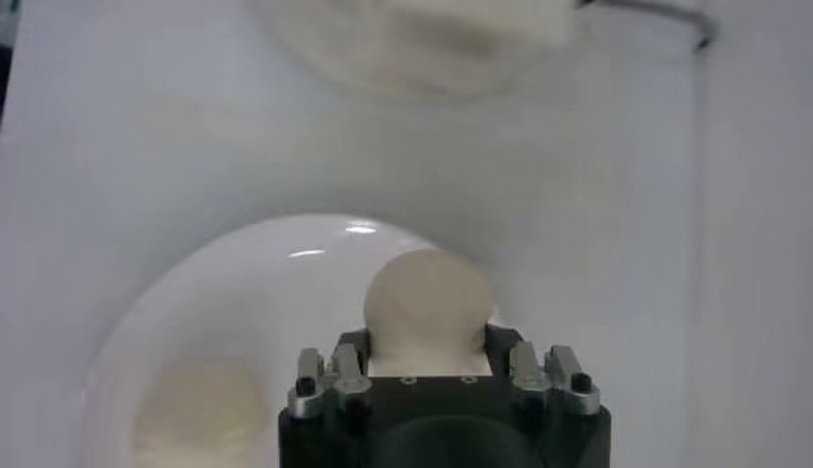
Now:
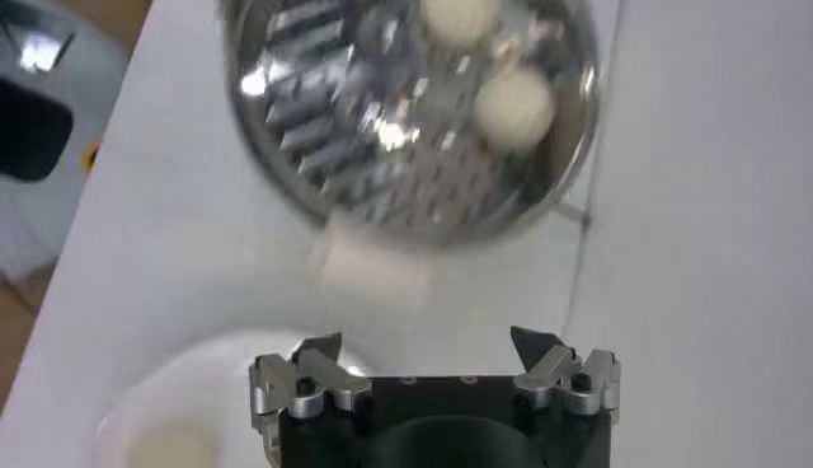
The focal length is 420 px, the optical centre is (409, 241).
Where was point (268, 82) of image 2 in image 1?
out of view
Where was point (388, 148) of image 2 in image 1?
out of view
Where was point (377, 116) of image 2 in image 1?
out of view
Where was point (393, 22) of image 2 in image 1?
out of view
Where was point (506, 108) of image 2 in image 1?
out of view
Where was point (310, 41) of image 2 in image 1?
out of view
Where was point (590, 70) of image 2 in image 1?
out of view
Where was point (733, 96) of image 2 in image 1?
out of view
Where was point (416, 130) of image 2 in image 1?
out of view
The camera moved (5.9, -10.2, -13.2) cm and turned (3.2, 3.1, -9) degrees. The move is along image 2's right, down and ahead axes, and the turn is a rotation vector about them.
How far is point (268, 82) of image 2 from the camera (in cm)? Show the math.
Match in image 1: out of view, so can't triangulate
Depth ≈ 33.0 cm
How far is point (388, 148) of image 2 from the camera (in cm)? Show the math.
Match in image 1: out of view, so can't triangulate
Depth ≈ 36.1 cm
